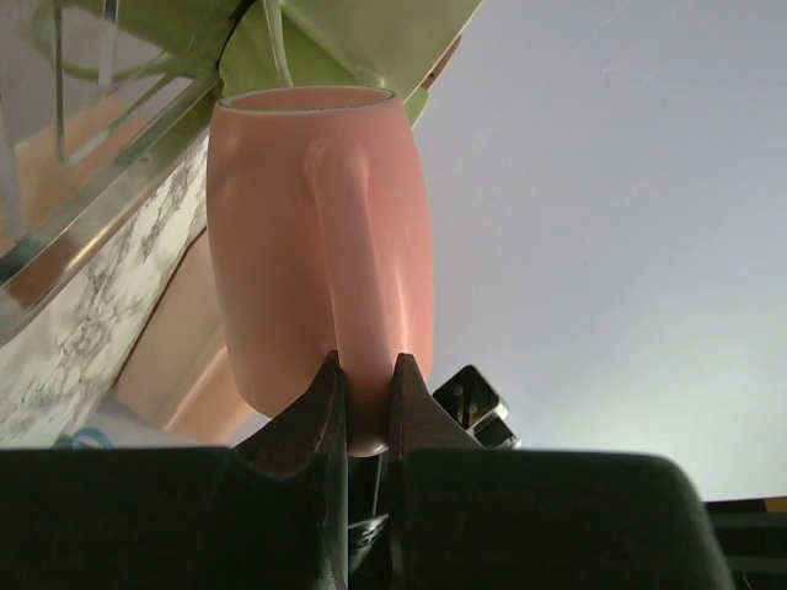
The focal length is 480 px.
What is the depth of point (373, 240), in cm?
12.6
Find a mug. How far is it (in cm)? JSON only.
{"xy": [321, 232], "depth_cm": 12.5}
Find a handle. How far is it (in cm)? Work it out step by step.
Pixel: (337, 169)
Edge pixels: (330, 299), (381, 291)
Size in pixels = √((381 - 330)² + (299 - 291)²) = 52 px
Real size ≈ 1.3 cm
Depth = focal length × real size / size in pixels = 480 × 1.3 / 52 = 12.0 cm
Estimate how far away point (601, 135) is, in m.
0.596
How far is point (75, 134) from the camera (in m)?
0.166
